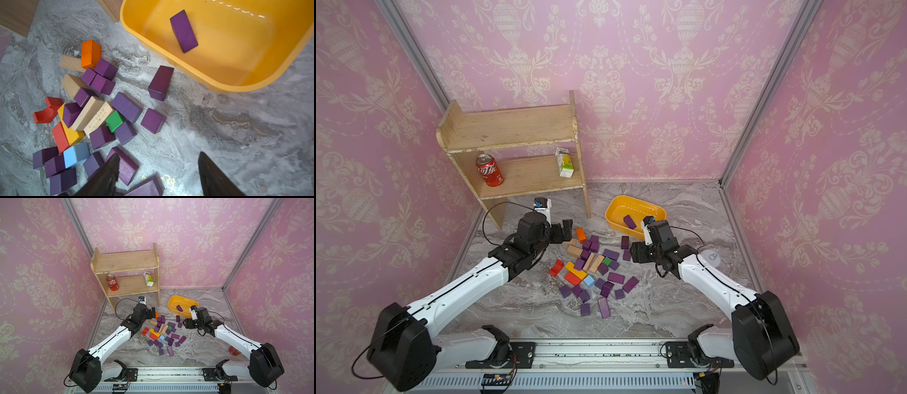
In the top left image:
What distance along the pointing axis separates the jaws from the upright purple bar at pixel <160, 83>?
[a] 19.1 cm
[b] 5.3 cm
[c] 12.5 cm
[d] 8.2 cm
-> [c] 12.5 cm
What's the approach distance from the fingertips to the flat purple bar at pixel <126, 167>?
[a] 11.5 cm
[b] 5.8 cm
[c] 22.9 cm
-> [b] 5.8 cm
Within 4 cm, is the end effector aimed at the upright purple bar at pixel <160, 83>?
[a] Yes
[b] No
-> [a] Yes
Depth of the lone purple cube at pixel <152, 120> from the viewer?
[a] 17.9 cm
[b] 4.0 cm
[c] 8.4 cm
-> [a] 17.9 cm
alignment move for the flat purple bar at pixel <126, 167>?
[a] left: 5.4 cm, up: 10.2 cm
[b] right: 5.4 cm, down: 10.2 cm
[c] right: 5.4 cm, up: 10.2 cm
[d] left: 5.4 cm, down: 10.2 cm
-> [d] left: 5.4 cm, down: 10.2 cm
